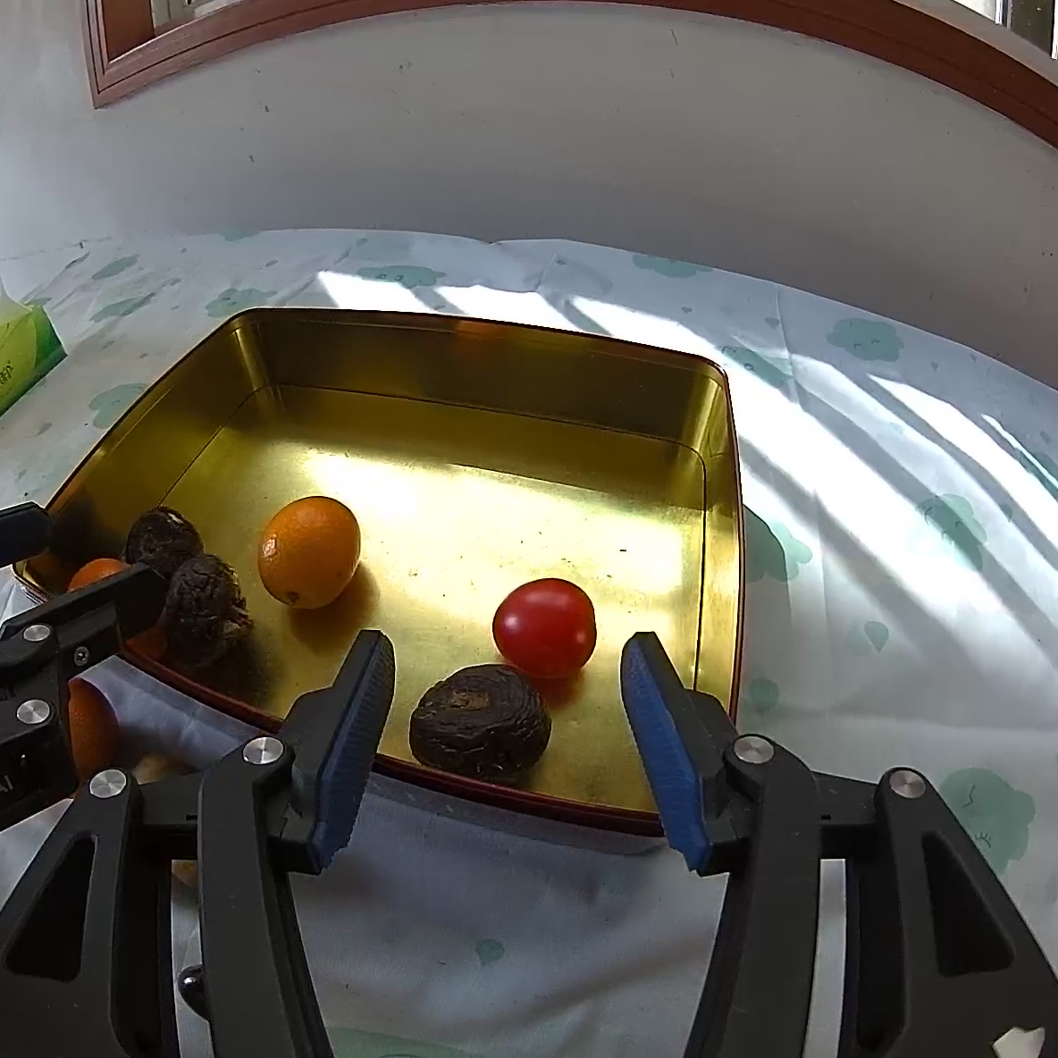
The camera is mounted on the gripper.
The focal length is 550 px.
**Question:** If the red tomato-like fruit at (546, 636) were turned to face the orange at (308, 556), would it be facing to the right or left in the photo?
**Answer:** left

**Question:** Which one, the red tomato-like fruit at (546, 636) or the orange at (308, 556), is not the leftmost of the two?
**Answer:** the red tomato-like fruit

